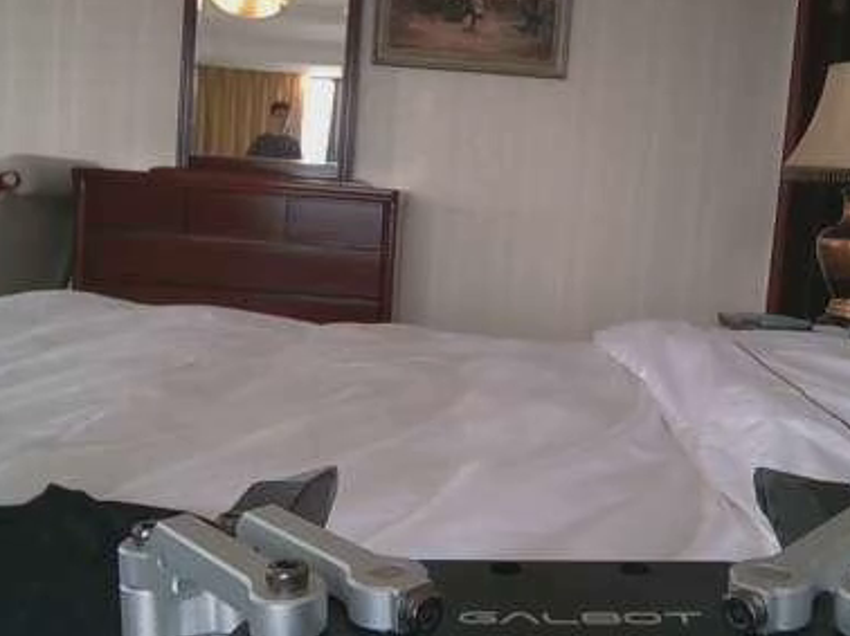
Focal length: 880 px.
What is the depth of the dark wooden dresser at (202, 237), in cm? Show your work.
Real size ≈ 114.9 cm
Opposite edges: (76, 224), (394, 258)
Size in the image = √((394 - 76)² + (258 - 224)²) = 320 px
Distance = focal length · real size / size in the image = 880 · 114.9 / 320 = 316.0 cm
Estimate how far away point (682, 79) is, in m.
3.70
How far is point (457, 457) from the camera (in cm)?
87.1
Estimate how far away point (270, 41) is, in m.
3.57
